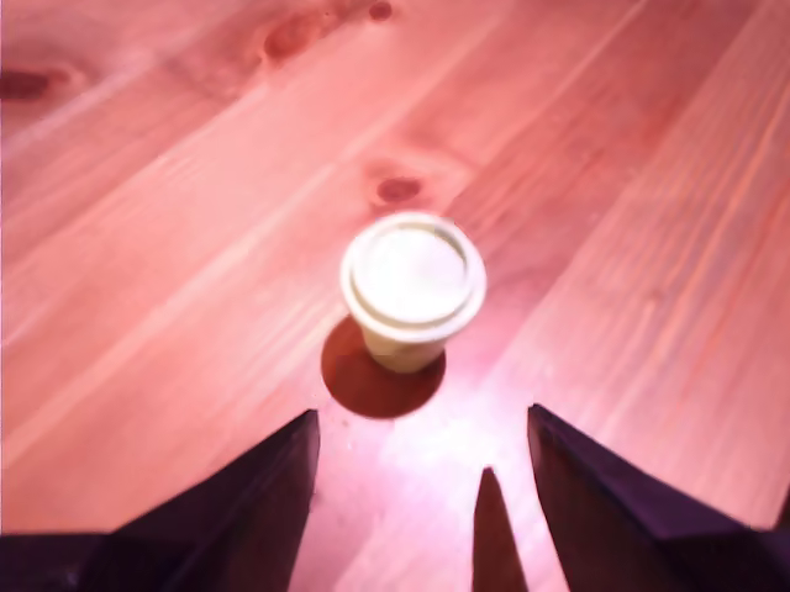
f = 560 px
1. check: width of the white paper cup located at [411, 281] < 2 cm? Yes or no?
No
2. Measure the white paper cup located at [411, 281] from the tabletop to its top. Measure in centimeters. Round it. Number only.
4
